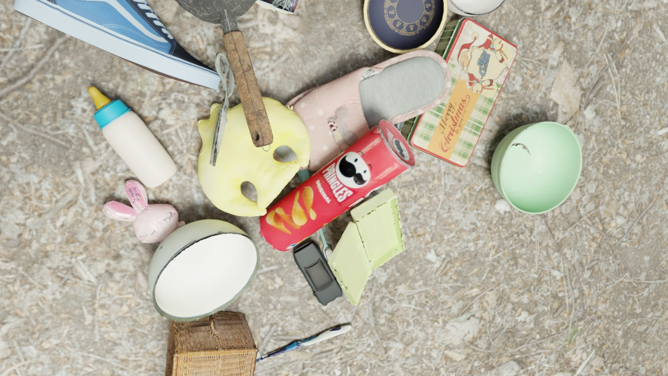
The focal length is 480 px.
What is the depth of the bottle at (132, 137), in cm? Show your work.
Edge pixels: (89, 86), (164, 181)
Physical span across the view ~ 15.7 cm
Apparent span = sqrt((164 - 89)**2 + (181 - 86)**2) = 121 px
Depth = focal length * physical span / apparent span = 480 * 15.7 / 121 = 62.3 cm
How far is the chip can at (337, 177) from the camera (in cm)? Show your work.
Edge pixels: (268, 243), (403, 136)
Physical span across the view ~ 23.4 cm
Apparent span = sqrt((403 - 268)**2 + (243 - 136)**2) = 172 px
Depth = focal length * physical span / apparent span = 480 * 23.4 / 172 = 65.3 cm
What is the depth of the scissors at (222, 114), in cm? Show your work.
Edge pixels: (220, 52), (214, 165)
Physical span across the view ~ 14.8 cm
Apparent span = sqrt((220 - 214)**2 + (165 - 52)**2) = 113 px
Depth = focal length * physical span / apparent span = 480 * 14.8 / 113 = 62.9 cm
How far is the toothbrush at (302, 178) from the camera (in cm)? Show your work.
Edge pixels: (302, 169), (328, 258)
Physical span across the view ~ 14.3 cm
Apparent span = sqrt((328 - 302)**2 + (258 - 169)**2) = 93 px
Depth = focal length * physical span / apparent span = 480 * 14.3 / 93 = 73.8 cm
